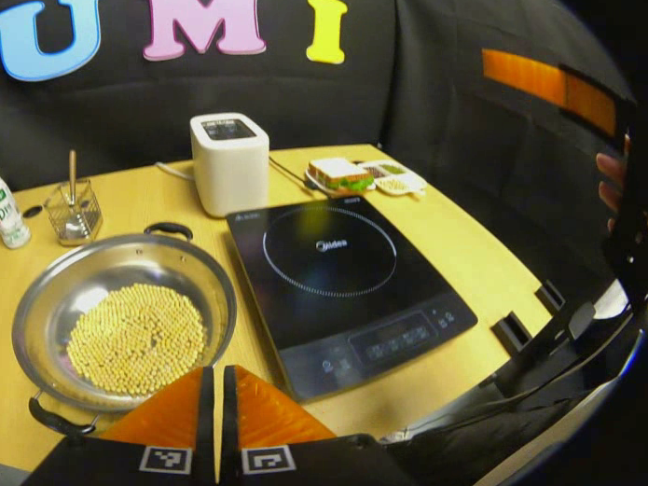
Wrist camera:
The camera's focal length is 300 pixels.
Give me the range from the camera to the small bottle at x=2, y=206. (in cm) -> ~30.3 centimetres
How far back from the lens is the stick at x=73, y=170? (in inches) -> ~16.3 inches
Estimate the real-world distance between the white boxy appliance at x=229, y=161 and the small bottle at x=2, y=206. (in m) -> ~0.450 metres
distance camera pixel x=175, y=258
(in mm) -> ~369 millimetres
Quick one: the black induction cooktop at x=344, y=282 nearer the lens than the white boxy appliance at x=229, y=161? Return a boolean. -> true
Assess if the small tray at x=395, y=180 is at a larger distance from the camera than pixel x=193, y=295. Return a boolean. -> true
